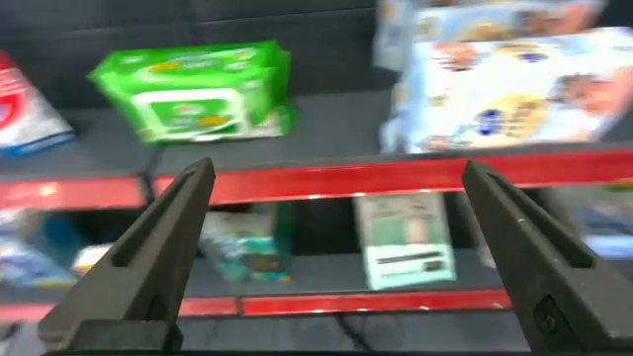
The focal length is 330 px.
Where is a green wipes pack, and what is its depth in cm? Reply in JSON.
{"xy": [198, 89], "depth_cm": 33.9}
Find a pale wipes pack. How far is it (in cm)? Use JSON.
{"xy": [514, 89], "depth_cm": 30.4}
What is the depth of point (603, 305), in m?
0.069
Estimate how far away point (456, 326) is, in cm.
94.0
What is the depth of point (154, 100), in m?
0.348
